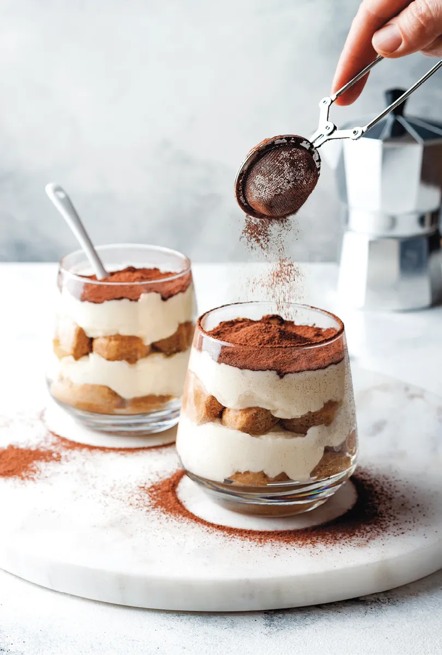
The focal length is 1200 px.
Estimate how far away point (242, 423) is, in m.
0.556
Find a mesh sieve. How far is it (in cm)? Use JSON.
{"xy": [278, 177], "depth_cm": 60.3}
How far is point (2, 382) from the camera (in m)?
0.748
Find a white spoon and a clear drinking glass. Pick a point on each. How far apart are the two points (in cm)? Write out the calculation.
White spoon: at (76, 226), depth: about 68.0 cm
Clear drinking glass: at (269, 414), depth: about 55.6 cm
Difference in the image plane: about 14.2 cm
Depth difference = 68.0 - 55.6 = 12.4 cm
Total distance = sqrt(difference in the image plane^2 + depth difference^2) = sqrt(14.2^2 + 12.4^2) = 18.9 cm
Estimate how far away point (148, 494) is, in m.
0.611
